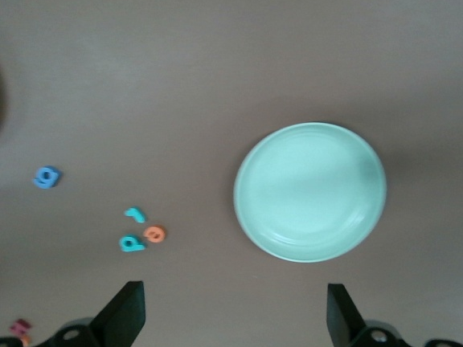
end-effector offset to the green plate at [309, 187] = Right: 0.08 meters; up: 0.01 meters; forward: 0.27 meters
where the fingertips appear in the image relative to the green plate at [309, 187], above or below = Below
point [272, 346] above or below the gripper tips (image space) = Below
